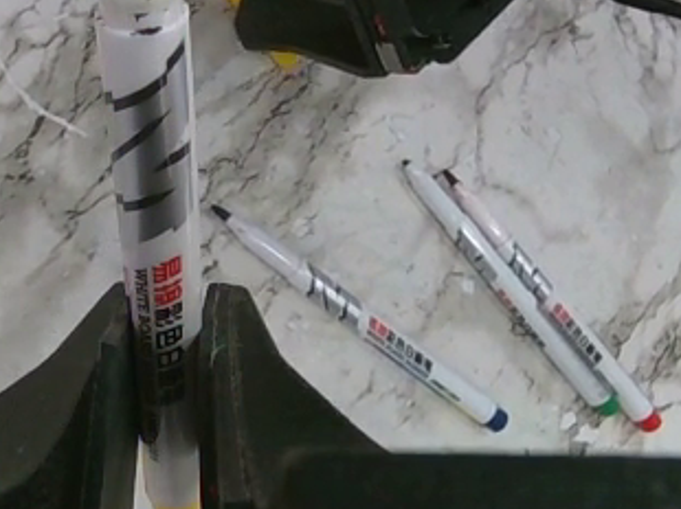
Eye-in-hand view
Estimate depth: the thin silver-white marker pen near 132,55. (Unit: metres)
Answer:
0.085
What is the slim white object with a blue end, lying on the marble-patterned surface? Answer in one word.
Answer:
Marker
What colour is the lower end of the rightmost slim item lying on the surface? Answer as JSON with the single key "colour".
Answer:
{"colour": "red"}
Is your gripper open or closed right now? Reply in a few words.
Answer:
Closed around an object
